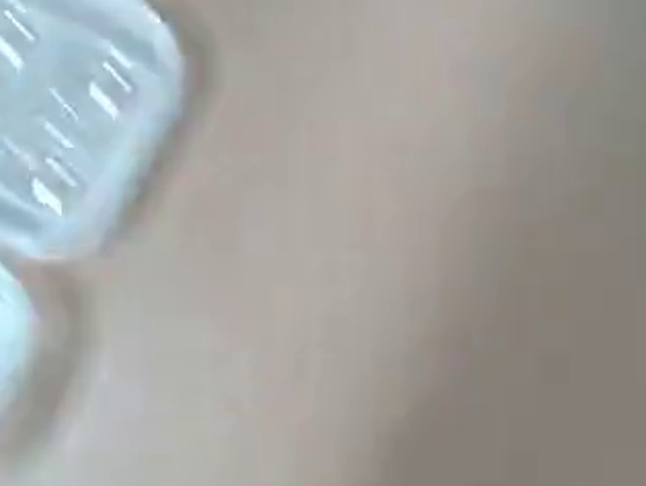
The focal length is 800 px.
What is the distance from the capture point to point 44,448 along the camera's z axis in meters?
0.321

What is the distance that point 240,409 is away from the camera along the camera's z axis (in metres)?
0.321

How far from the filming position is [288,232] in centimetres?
33.2

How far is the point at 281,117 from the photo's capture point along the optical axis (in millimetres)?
340

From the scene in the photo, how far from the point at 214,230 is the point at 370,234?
64mm

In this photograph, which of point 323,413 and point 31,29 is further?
point 31,29

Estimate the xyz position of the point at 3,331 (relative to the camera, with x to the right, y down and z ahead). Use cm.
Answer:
(-12.2, 3.4, 31.0)

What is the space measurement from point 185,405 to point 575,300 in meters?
0.166

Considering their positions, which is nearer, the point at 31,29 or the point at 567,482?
the point at 567,482

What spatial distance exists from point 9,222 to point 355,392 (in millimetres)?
154

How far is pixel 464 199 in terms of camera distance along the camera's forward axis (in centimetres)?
33.3

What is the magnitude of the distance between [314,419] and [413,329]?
5.4 centimetres

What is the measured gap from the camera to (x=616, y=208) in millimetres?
331

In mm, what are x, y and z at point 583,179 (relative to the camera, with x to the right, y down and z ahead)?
(110, -27, 333)

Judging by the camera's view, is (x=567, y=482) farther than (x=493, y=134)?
No

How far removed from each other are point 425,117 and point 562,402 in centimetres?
13.2

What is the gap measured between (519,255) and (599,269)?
1.36 inches

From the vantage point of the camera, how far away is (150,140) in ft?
1.093

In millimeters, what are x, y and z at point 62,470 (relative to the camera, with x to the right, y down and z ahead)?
(-104, 91, 319)

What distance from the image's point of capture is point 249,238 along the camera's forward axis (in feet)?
1.090

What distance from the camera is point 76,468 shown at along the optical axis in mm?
319
